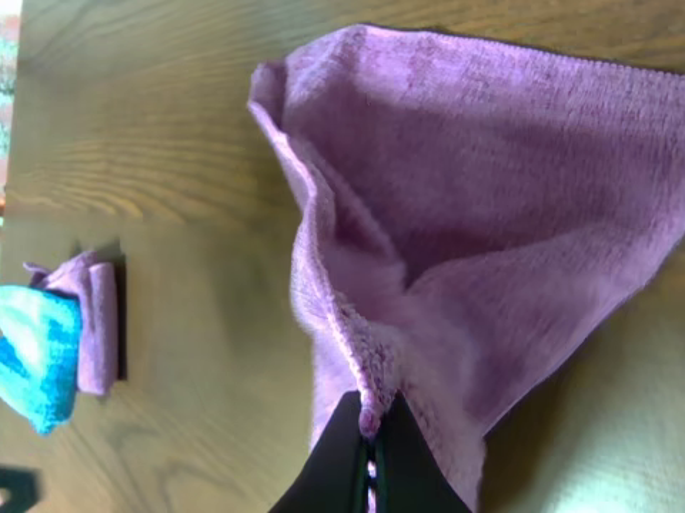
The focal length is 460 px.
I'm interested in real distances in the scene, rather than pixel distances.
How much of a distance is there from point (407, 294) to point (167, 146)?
0.287 meters

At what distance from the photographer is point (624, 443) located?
163 mm

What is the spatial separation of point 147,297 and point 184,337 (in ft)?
0.235

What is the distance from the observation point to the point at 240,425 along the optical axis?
0.322 metres

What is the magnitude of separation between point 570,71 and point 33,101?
770mm

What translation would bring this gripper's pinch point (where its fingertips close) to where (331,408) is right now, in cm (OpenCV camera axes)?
(-1.0, 5.0, 16.3)

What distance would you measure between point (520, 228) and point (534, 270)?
20mm

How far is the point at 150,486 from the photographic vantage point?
40.7 cm

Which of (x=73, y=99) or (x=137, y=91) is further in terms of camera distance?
(x=73, y=99)

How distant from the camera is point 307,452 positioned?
0.276 meters

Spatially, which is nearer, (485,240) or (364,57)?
(485,240)

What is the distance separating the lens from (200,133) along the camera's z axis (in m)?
0.373

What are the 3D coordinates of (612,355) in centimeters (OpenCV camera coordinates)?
(10.1, 3.7, 16.6)

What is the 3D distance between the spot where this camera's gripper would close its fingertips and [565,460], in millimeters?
125

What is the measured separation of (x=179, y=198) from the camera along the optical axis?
391 mm

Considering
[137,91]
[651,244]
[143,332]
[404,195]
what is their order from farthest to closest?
1. [137,91]
2. [143,332]
3. [404,195]
4. [651,244]

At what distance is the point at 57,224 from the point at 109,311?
0.230 metres

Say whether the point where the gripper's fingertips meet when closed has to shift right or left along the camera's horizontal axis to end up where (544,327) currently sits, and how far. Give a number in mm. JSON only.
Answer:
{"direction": "right", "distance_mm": 75}

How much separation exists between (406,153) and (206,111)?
0.206 m

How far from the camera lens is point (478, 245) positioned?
8.02 inches

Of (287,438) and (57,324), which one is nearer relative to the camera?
(287,438)

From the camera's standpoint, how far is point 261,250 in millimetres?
313

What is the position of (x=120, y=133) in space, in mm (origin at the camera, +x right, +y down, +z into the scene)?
(-224, -125, 479)

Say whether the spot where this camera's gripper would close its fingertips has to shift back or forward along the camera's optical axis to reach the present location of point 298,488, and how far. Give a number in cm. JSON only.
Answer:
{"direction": "back", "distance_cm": 3.7}

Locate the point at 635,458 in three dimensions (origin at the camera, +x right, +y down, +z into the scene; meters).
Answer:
(0.106, 0.073, 0.160)

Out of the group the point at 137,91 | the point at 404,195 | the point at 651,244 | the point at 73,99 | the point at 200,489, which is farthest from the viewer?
the point at 73,99

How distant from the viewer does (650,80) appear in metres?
0.160
